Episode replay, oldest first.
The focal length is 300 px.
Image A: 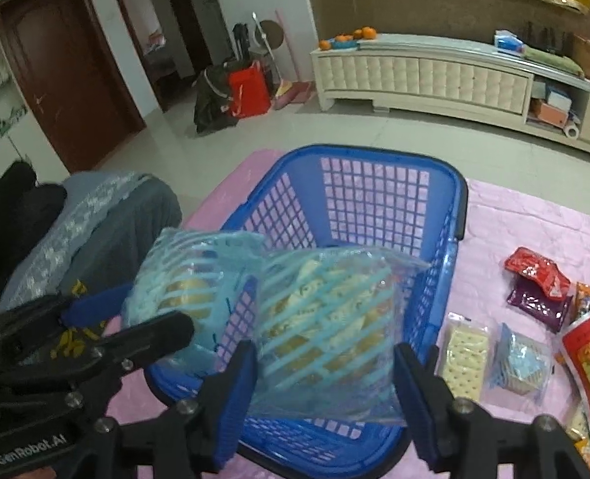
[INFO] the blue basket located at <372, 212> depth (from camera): 29 centimetres
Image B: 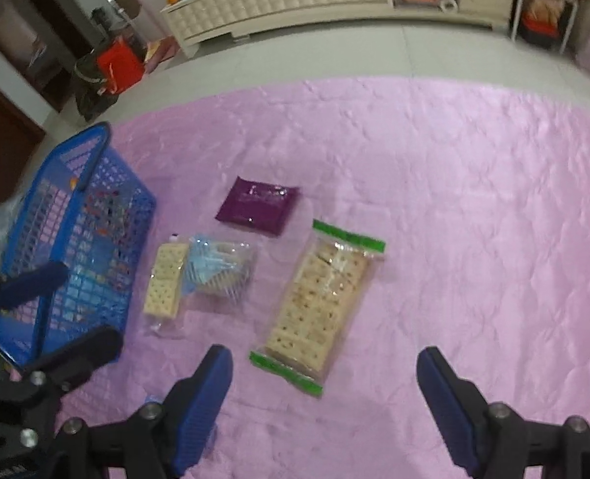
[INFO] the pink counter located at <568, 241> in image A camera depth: 26 centimetres
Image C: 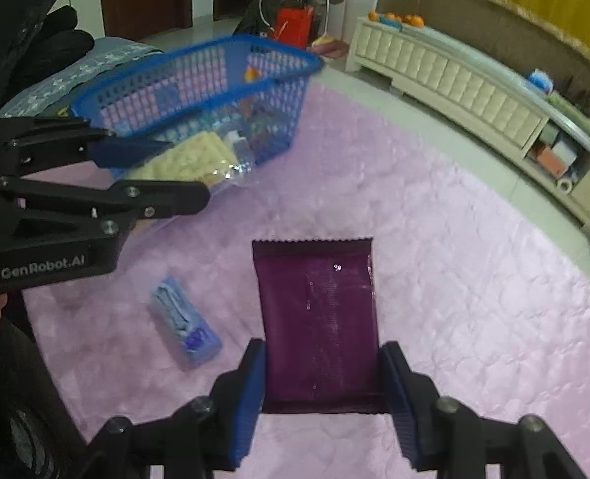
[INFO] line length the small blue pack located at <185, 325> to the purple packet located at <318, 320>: 15 centimetres
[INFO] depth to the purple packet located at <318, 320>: 11 centimetres
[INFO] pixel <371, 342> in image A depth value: 10 centimetres
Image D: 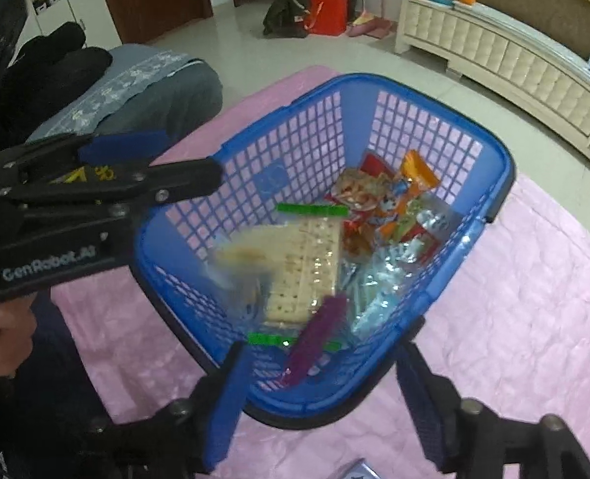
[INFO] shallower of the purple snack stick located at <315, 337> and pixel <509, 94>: the purple snack stick located at <315, 337>
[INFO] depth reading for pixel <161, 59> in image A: 299 centimetres
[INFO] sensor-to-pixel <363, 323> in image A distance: 10 centimetres
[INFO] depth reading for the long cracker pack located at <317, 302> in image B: 21 centimetres
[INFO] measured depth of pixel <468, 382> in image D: 20 centimetres
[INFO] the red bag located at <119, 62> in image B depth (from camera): 131 centimetres
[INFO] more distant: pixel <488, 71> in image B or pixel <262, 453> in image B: pixel <488, 71> in image B
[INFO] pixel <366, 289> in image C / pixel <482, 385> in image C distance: 20 centimetres
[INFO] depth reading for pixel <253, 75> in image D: 127 centimetres
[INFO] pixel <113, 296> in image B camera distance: 27 centimetres
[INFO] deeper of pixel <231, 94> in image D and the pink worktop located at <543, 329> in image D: pixel <231, 94> in image D
